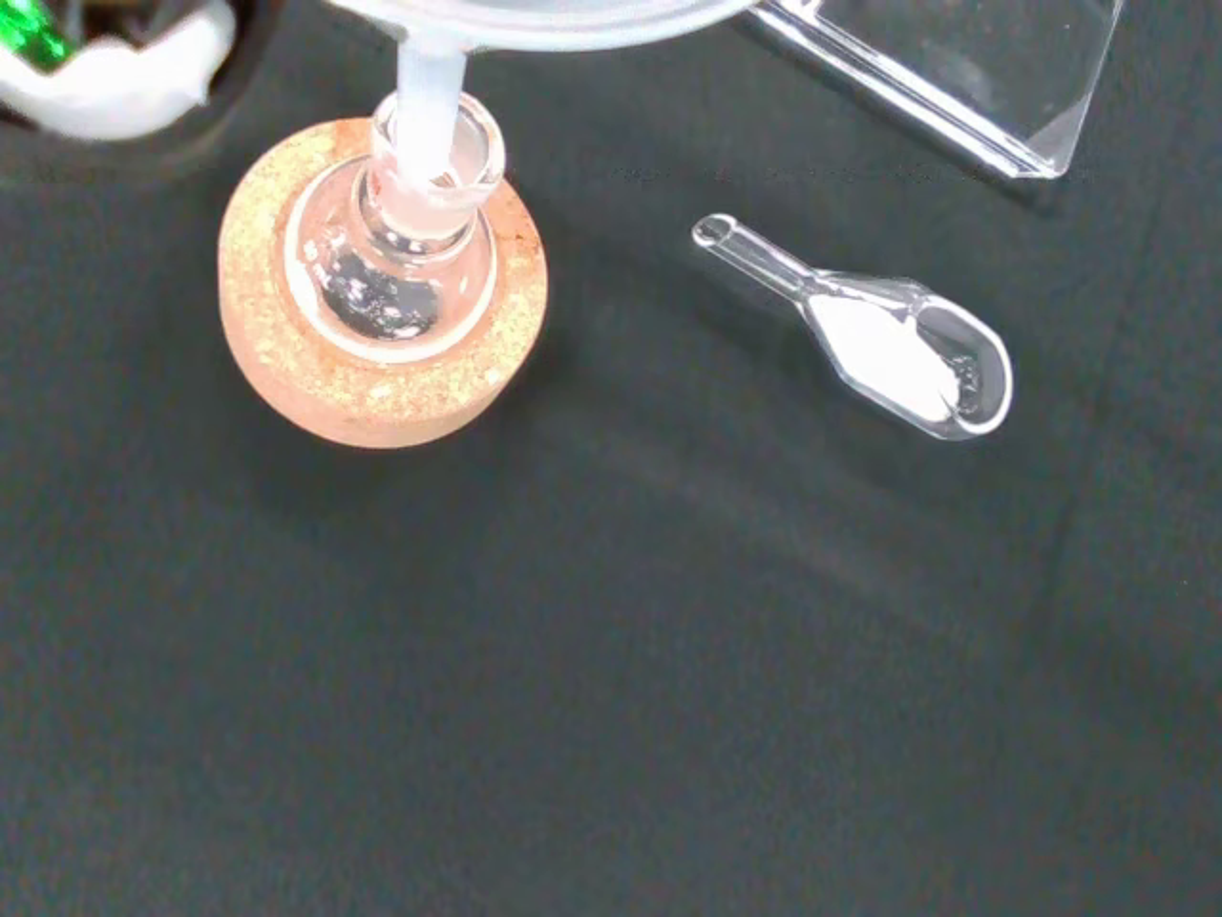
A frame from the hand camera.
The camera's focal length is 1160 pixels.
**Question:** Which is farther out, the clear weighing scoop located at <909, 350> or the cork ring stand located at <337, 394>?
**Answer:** The clear weighing scoop

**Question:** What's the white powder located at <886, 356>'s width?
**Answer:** About 2.1 centimetres

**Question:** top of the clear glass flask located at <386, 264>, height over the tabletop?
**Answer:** About 8.9 centimetres

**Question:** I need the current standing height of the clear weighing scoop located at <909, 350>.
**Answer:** About 2.2 centimetres

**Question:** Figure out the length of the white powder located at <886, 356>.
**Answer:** About 5.2 centimetres

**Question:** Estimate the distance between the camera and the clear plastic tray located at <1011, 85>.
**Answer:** About 40.0 centimetres

